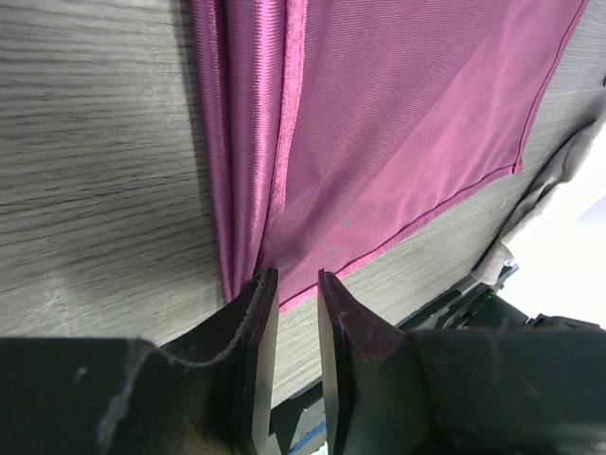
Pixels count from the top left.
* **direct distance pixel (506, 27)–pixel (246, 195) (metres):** 0.151
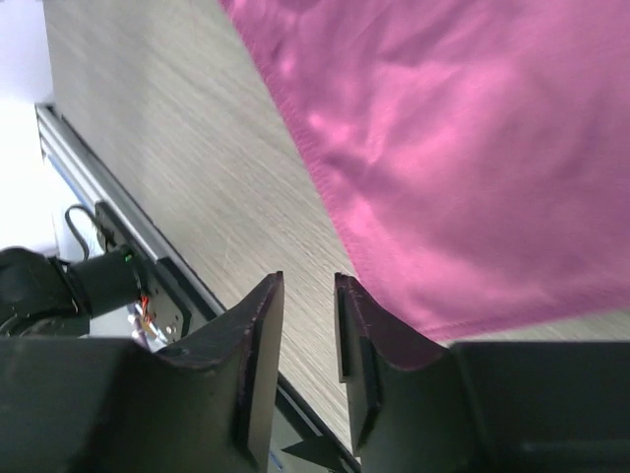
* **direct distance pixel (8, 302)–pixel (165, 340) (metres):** 0.153
